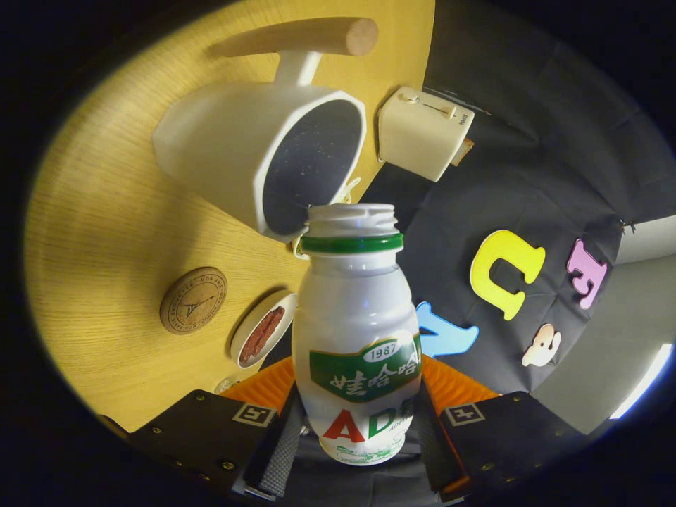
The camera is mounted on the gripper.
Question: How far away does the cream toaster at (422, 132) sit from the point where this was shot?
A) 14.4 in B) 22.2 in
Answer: A

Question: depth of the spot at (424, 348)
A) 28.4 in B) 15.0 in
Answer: A

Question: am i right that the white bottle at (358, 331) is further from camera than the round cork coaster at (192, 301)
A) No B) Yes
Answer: A

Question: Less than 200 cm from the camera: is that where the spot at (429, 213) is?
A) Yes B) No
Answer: A

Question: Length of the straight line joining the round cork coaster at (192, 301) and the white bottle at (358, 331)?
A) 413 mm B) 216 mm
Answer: B

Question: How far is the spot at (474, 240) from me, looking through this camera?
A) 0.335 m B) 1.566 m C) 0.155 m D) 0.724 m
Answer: D

